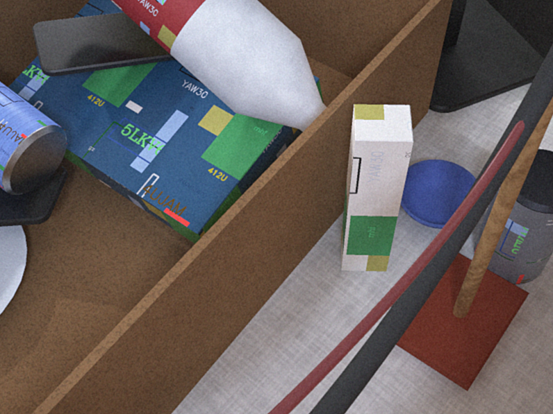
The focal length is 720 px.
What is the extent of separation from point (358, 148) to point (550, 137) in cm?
33.0

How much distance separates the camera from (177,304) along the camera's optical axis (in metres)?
0.498

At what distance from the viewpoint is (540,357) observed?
619 mm

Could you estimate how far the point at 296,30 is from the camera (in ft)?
2.683

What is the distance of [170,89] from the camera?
0.709 metres

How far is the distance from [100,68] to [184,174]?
13.2cm

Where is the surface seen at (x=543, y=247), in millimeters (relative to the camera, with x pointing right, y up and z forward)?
(226, -35, 607)

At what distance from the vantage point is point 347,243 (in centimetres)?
63.3

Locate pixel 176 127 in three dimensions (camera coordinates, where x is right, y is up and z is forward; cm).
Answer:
(-9.6, 7.6, 68.9)

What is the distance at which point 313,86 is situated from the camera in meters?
0.637

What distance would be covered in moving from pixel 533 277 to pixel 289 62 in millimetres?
293

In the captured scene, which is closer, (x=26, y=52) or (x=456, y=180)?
(x=456, y=180)

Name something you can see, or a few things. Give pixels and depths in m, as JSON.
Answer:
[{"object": "can", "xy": [527, 225], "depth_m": 0.583}, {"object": "bowl", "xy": [435, 191], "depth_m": 0.719}, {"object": "bottle", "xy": [235, 54], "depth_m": 0.605}, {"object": "phone", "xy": [94, 44], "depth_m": 0.694}]

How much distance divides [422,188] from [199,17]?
280 millimetres

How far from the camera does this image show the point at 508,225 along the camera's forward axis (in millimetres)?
597

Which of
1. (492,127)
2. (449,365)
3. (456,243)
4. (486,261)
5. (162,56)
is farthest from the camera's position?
(492,127)

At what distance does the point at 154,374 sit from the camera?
52.7 centimetres

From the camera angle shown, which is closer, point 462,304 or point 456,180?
point 462,304
